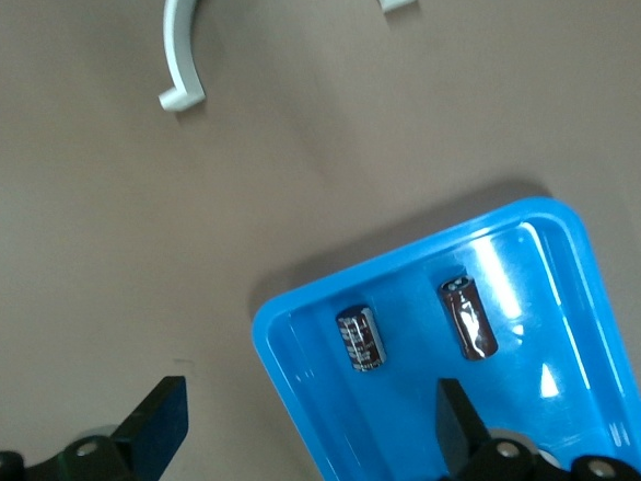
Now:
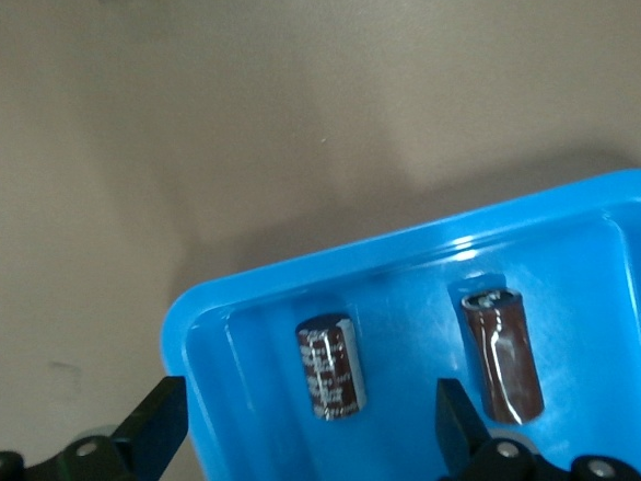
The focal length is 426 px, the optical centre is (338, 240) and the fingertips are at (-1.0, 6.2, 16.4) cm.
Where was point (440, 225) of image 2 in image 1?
[417, 245]
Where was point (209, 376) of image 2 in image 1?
[285, 356]
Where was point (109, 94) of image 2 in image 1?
[193, 183]
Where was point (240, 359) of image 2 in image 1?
[300, 342]
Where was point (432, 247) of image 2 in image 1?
[414, 258]
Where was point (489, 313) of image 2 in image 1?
[455, 294]
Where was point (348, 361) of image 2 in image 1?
[371, 334]
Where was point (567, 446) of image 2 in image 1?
[518, 368]
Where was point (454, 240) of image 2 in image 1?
[428, 251]
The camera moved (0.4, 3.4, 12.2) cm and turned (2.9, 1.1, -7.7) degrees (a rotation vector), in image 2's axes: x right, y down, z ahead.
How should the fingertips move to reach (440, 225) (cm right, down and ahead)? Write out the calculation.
Match in image 1: (417, 245)
Lens distortion: small
With the camera's turn undone = (417, 245) rotated by (-2.9, -1.1, 7.7) degrees = (406, 276)
Disparity in y = 276 - 225 = 51 px
Pixels from centre = 276 - 240 = 36 px
Depth = (focal length · move down - pixels from centre · move ahead) / disparity = (426 · 3.4 - 36 · 12.2) / 51 = (1448.4 - 439.2) / 51 = 1009.2 / 51 = 19.8 cm
Right of the camera = (x - centre x) · depth / focal length = (440 - 338) · 19.8 / 426 = 4.7 cm
Down from the camera = (y - centre y) · depth / focal length = (225 - 240) · 19.8 / 426 = -0.7 cm
From the fingertips = (right, down, depth) - fingertips = (4.7, -0.7, 19.8) - (-1.0, 6.2, 16.4) = (5.7, -6.9, 3.4) cm
If I closed now, would that point be between the fingertips? no
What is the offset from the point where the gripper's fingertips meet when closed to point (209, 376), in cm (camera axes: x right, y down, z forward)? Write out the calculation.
Match in image 1: (285, 356)
Lens distortion: small
With the camera's turn undone = (285, 356) rotated by (-2.9, -1.1, 7.7) degrees = (259, 371)
Disparity in x = 259 - 209 = 50 px
Pixels from centre = 259 - 338 = -79 px
Depth = (focal length · move right - pixels from centre · move ahead) / disparity = (426 · 0.4 - (-79) · 12.2) / 50 = (170.4 - (-963.8)) / 50 = 1134.2 / 50 = 22.7 cm
Right of the camera = (x - centre x) · depth / focal length = (209 - 338) · 22.7 / 426 = -6.9 cm
Down from the camera = (y - centre y) · depth / focal length = (376 - 240) · 22.7 / 426 = 7.2 cm
From the fingertips = (right, down, depth) - fingertips = (-6.9, 7.2, 22.7) - (-1.0, 6.2, 16.4) = (-5.9, 1.0, 6.3) cm
If I closed now, would that point be between the fingertips? no
